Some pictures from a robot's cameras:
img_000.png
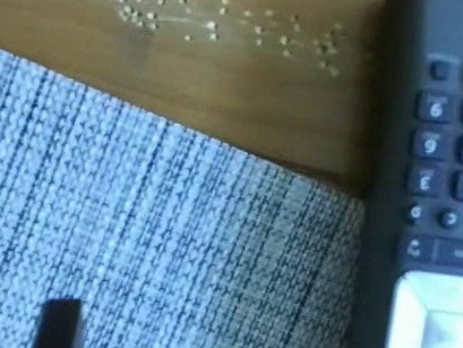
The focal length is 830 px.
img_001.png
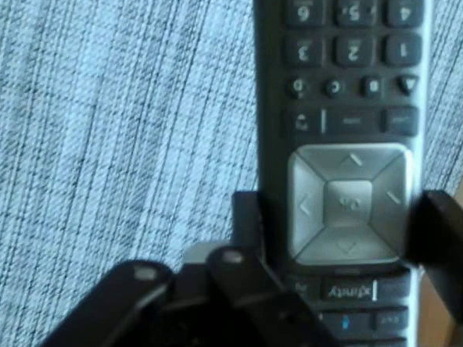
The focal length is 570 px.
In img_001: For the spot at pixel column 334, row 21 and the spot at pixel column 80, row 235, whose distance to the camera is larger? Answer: the spot at pixel column 80, row 235
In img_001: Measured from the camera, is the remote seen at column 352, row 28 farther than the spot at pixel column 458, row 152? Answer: nope
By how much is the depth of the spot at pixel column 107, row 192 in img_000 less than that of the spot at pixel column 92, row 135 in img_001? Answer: 1.9 inches
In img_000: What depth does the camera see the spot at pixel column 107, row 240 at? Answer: approx. 9.7 inches
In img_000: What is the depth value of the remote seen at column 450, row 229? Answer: approx. 9.0 inches
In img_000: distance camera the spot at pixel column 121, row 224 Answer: approx. 9.7 inches
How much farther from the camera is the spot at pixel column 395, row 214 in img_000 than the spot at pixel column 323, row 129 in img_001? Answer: 3.2 inches
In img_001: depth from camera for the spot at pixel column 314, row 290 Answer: approx. 6.3 inches
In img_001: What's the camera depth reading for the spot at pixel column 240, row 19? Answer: approx. 11.2 inches
